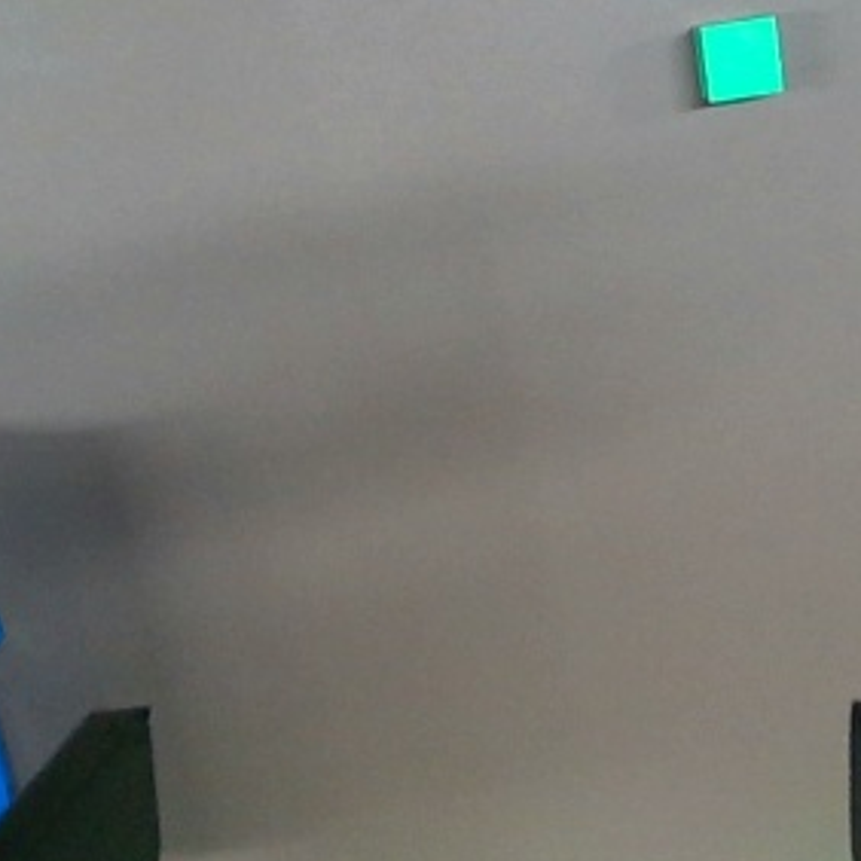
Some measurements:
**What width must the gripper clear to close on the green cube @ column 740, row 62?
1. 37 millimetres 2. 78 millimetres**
1. 37 millimetres

